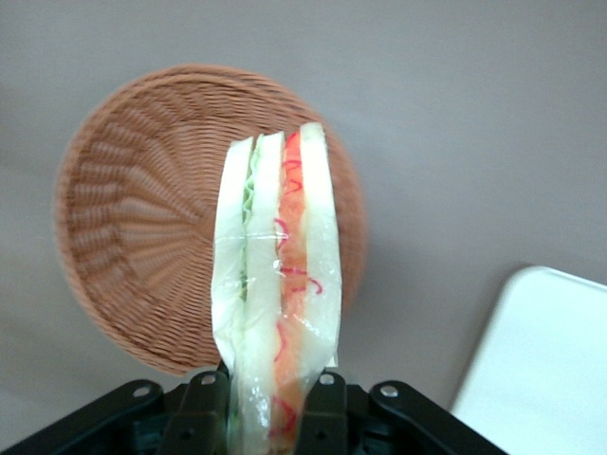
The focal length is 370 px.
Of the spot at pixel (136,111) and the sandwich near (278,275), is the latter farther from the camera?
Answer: No.
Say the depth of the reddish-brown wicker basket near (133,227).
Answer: Roughly 0.386 meters.
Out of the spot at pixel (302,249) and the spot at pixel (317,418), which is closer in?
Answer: The spot at pixel (317,418).
